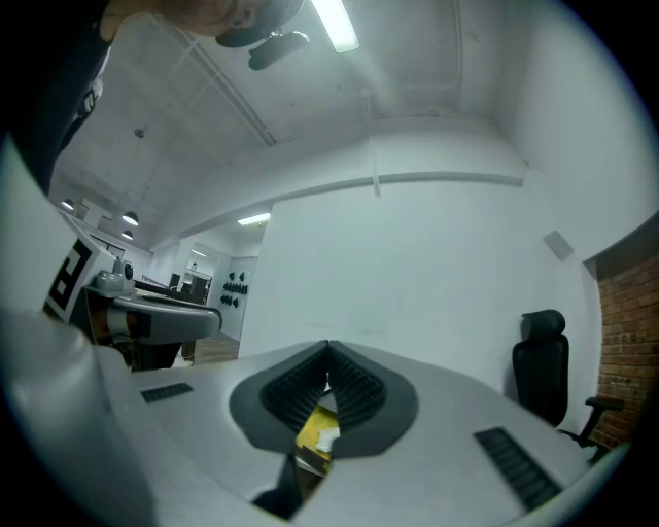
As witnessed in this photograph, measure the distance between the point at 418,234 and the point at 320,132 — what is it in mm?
1863

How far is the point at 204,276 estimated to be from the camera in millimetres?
3843

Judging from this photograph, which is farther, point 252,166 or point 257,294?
point 252,166

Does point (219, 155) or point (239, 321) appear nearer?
point (219, 155)

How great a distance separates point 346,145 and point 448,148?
98.1 cm

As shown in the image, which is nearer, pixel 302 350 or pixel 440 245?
pixel 302 350

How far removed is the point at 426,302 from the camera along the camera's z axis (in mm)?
746

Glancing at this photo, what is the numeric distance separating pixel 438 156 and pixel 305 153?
140.0cm

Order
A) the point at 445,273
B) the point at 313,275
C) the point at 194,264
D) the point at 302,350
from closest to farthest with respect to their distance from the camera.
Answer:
the point at 302,350 → the point at 445,273 → the point at 313,275 → the point at 194,264

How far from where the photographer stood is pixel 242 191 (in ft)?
5.89

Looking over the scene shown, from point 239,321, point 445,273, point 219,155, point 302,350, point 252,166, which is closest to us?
point 302,350

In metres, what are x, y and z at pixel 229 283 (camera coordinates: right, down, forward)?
(-2.924, 0.569, 3.935)

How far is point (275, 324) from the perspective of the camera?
1.01 metres

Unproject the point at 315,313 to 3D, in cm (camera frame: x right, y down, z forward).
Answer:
(-10.0, 31.2, 94.1)

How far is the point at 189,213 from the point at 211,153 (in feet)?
4.29

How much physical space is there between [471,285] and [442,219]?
443mm

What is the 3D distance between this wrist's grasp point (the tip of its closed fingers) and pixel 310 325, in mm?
893

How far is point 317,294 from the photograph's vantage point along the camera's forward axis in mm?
977

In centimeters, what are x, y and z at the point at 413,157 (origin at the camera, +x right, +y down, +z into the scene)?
(65.9, -85.3, 102.2)

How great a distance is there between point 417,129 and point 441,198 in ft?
2.95

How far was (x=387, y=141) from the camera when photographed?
1.19m

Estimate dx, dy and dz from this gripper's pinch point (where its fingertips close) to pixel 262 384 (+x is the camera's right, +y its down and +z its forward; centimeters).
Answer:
(-2.1, -0.4, -5.6)

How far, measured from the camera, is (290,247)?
1.19 m

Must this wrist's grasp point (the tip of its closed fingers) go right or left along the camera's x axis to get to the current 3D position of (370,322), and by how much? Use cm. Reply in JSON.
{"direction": "right", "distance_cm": 22.1}

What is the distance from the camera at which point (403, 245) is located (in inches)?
35.19

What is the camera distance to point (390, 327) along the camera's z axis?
2.522 feet

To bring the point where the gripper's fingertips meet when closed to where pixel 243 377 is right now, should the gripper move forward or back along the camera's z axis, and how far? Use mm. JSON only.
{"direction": "back", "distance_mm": 54}
